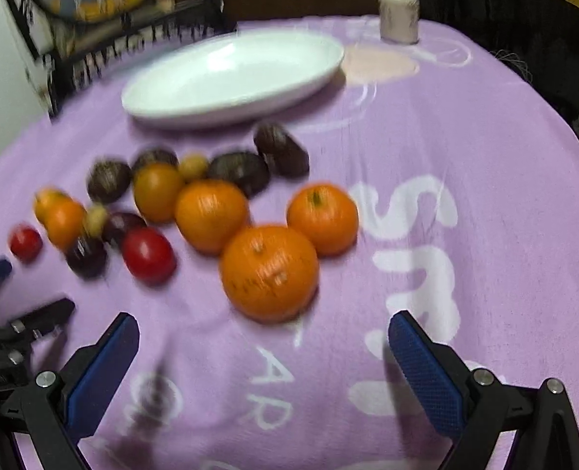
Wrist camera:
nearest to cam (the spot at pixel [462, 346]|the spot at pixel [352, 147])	the spot at pixel [462, 346]
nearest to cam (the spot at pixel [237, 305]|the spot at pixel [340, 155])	the spot at pixel [237, 305]
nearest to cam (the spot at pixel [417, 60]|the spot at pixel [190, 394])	the spot at pixel [190, 394]
